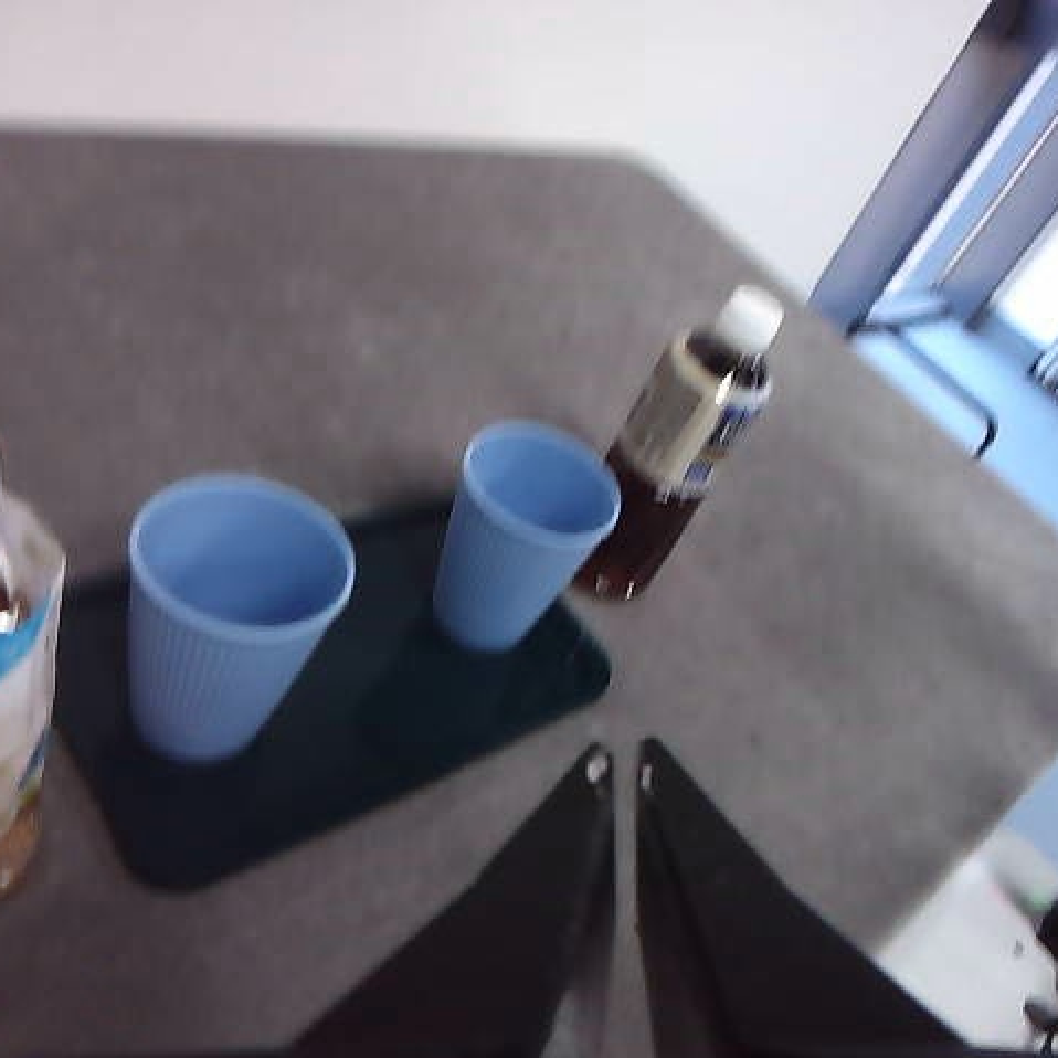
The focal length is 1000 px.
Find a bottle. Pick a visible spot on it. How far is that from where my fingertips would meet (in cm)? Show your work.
Where the fingertips would meet: pixel (634, 772), depth ≈ 12.3 cm
Bottle: pixel (710, 385), depth ≈ 52.0 cm
Forward = object depth - fingertip depth = 52.0 - 12.3 = 39.7 cm
Right of the fingertips ≈ 4.2 cm
Down from the fingertips ≈ -10.6 cm
Distance = sqrt(forward^2 + right^2 + down^2) = sqrt(39.7^2 + 4.2^2 + (-10.6)^2) = 41.3 cm
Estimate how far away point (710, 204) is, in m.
1.408
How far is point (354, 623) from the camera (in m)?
0.536
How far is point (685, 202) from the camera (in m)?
1.162
